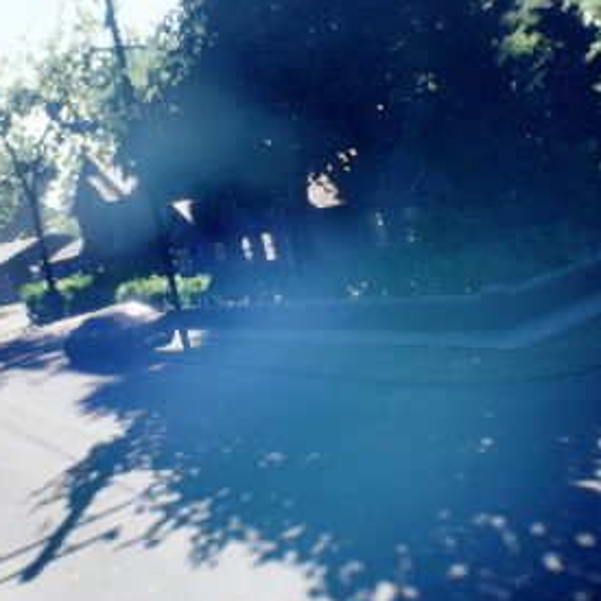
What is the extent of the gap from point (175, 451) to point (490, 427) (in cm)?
492

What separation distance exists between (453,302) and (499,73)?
19.0 ft

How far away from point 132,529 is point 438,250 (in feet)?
36.7

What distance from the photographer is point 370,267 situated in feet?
64.8

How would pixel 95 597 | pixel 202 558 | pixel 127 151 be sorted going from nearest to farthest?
pixel 95 597
pixel 202 558
pixel 127 151

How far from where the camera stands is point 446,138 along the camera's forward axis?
731 inches

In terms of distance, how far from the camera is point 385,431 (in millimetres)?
10943

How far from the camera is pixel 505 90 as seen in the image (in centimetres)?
1793

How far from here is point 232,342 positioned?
20569 mm

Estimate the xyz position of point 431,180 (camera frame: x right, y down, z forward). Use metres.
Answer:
(4.70, -4.62, 27.21)

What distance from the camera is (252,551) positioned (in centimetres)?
787

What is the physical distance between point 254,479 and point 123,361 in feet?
38.9

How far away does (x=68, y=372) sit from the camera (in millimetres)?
21534

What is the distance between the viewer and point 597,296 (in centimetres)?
1724

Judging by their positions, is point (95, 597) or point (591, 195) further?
point (591, 195)

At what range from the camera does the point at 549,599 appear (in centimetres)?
633

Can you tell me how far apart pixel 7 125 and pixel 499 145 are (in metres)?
33.6

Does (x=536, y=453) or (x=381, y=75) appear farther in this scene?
(x=381, y=75)

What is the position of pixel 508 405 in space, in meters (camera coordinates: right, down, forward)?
(2.94, 1.49, 11.16)

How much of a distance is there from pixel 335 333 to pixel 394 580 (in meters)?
12.1

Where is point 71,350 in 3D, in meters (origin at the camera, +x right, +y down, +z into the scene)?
(-7.88, 1.69, 23.03)

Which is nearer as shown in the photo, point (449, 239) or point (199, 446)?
point (199, 446)

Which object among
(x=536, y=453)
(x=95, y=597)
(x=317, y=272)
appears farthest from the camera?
(x=317, y=272)
